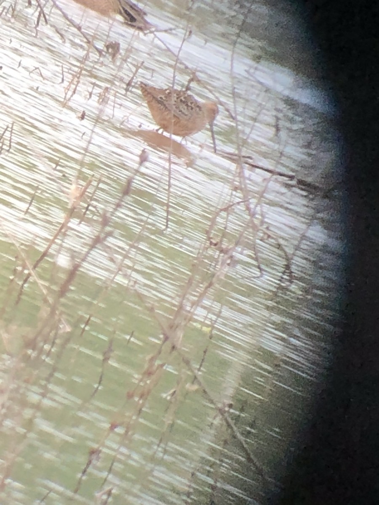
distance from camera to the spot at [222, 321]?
Around 111.7 cm.
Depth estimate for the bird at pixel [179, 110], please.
I'd say 111.4 cm.
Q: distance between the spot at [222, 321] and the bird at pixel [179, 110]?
Close to 42.5 cm.
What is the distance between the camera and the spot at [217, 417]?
That's 110.9 cm.
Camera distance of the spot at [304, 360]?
113.9 cm or so.
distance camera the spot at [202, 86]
That's 113.8 cm.
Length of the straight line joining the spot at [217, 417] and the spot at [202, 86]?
Just about 65.9 cm.
